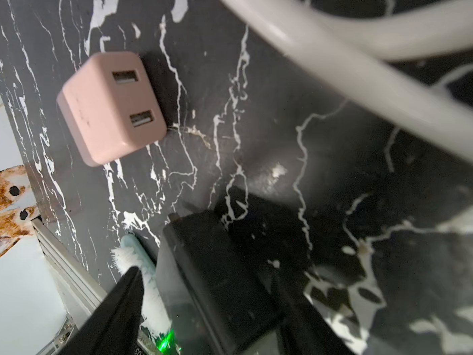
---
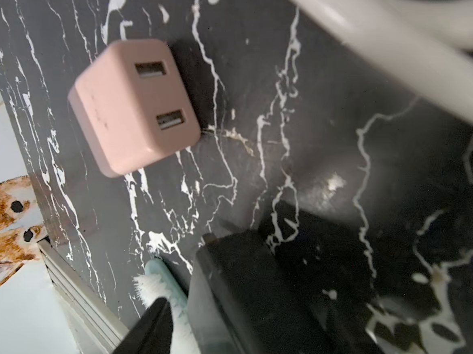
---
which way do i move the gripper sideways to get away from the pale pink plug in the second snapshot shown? right
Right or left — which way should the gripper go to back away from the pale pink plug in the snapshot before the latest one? right
